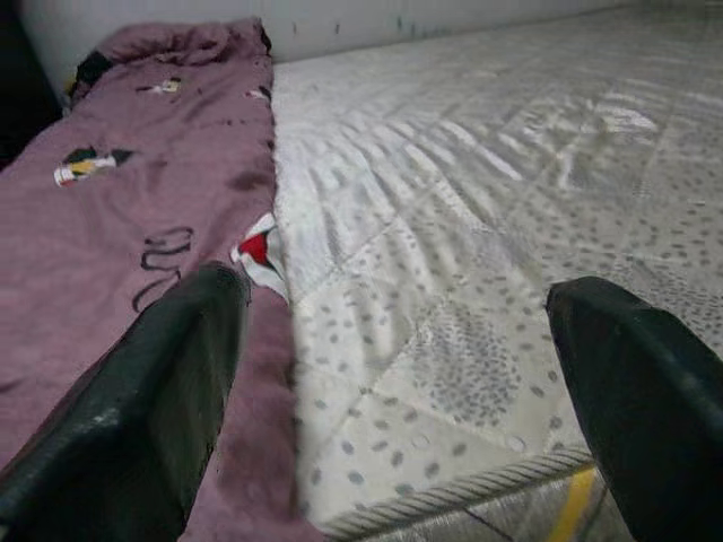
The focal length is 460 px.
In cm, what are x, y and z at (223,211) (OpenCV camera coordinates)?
(-13.6, -5.3, 44.3)

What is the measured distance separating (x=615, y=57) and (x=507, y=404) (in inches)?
36.04

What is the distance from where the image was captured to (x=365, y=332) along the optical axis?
0.312 meters

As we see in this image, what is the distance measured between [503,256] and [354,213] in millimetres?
163

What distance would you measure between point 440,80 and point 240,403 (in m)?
0.834

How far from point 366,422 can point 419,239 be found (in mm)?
200

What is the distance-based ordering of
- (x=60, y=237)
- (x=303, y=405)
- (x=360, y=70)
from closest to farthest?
(x=303, y=405) → (x=60, y=237) → (x=360, y=70)

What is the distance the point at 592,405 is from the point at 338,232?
0.368 metres

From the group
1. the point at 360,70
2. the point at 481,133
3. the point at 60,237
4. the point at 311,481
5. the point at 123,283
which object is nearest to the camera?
the point at 311,481

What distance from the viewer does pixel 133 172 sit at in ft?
1.941

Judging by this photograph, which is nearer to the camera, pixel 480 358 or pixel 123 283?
pixel 480 358

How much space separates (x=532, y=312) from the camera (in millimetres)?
311

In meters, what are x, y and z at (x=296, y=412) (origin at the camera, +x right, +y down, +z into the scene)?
(-0.038, 0.084, 0.262)

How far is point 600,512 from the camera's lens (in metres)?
0.216

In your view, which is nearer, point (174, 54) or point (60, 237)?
point (60, 237)

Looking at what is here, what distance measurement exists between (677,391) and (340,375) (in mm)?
232

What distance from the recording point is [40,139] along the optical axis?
808 millimetres

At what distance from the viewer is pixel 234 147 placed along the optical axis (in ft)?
2.049

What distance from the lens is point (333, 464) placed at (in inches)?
9.15

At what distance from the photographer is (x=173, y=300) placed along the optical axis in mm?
75

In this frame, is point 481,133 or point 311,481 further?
point 481,133

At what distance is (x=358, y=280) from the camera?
14.46 inches

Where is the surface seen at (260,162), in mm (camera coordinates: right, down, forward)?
(-127, -128, 564)
